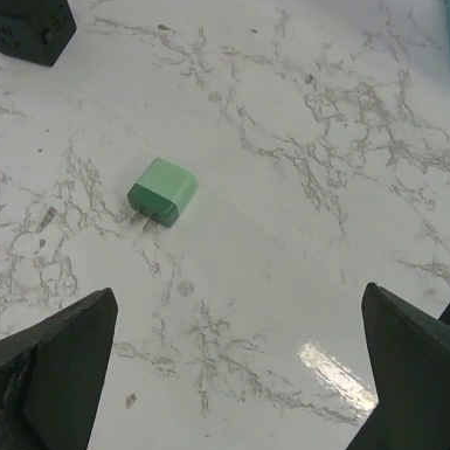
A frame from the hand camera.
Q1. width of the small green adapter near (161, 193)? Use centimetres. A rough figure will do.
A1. I'd say 4 centimetres.

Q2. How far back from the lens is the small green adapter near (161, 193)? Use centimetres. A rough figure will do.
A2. The camera is 37 centimetres from the small green adapter near (161, 193).

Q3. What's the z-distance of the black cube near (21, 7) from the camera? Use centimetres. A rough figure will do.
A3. 40 centimetres or so.

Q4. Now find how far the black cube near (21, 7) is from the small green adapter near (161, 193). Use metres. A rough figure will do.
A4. The distance is about 0.22 metres.

